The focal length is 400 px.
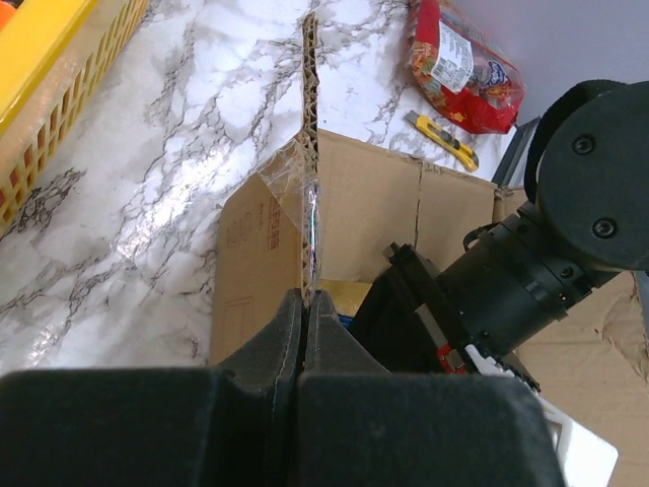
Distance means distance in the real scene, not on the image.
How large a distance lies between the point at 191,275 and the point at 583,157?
0.318 m

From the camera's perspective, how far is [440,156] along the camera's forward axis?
1.902 feet

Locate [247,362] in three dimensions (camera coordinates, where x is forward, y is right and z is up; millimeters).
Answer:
(81, -16, -23)

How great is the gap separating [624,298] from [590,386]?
0.063 meters

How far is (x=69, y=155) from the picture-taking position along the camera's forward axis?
335 millimetres

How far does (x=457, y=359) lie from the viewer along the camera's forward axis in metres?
0.185

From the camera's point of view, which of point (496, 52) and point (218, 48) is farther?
point (496, 52)

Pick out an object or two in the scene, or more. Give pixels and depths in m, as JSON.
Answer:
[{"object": "yellow knife", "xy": [443, 140], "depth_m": 0.578}, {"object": "red snack bag", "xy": [461, 61], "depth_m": 0.537}]

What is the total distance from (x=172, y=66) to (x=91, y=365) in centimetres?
29.1

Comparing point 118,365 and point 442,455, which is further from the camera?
point 118,365

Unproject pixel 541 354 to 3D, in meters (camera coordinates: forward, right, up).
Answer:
(0.288, 0.157, -0.078)

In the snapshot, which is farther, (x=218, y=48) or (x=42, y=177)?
(x=218, y=48)

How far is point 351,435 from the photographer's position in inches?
1.18

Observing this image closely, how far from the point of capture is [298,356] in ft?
0.287

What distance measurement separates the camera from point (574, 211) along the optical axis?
0.533 feet

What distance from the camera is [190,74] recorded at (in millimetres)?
404

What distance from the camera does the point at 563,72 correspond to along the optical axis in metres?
0.649

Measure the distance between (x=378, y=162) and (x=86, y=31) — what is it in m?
0.179
